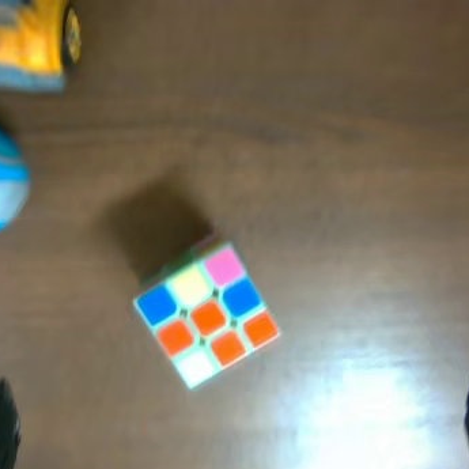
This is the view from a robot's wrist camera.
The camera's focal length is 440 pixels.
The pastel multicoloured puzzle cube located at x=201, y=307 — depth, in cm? 21.5
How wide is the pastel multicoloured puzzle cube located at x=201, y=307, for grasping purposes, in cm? 5.4
